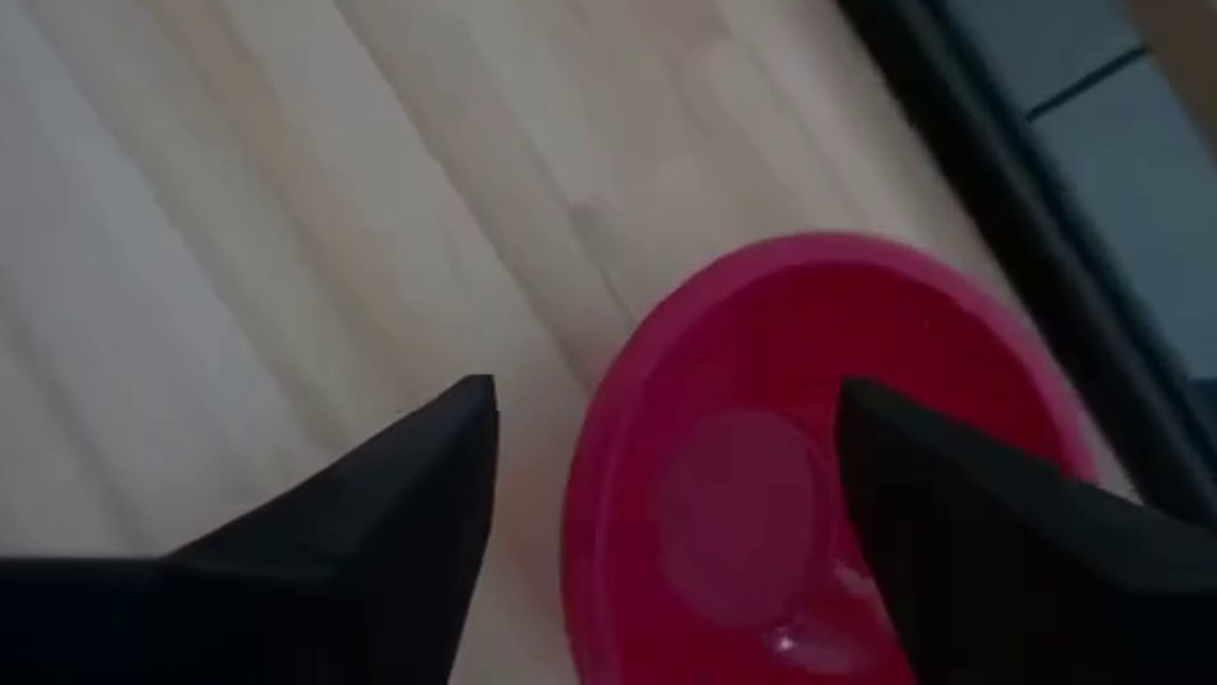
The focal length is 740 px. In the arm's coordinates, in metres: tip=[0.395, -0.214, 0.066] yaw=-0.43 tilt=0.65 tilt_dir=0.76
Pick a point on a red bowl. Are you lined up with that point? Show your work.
Red bowl: at (718, 583)
Going straight down, the gripper lands at: (606, 412)
Offset right in the picture ≈ 0.040 m
Offset up in the picture ≈ -0.038 m
Picture right, in the arm's axes = (cos(yaw), sin(yaw)) = (cos(-0.43), sin(-0.43)) = (0.909, -0.417)
Picture up, in the arm's axes = (-sin(yaw), cos(yaw)) = (0.417, 0.909)
Move = offset right × picture right + offset up × picture up = 0.040 × (0.909, -0.417) + (-0.038) × (0.417, 0.909) = (0.021, -0.051) m
Goal = tip + move = (0.395, -0.214) + (0.021, -0.051) = (0.416, -0.265) m
Length of the move = √(0.021² + (-0.051)²) = 0.055 m
Lined up (within 0.02 m)? 0.055 ≥ 0.02, so no
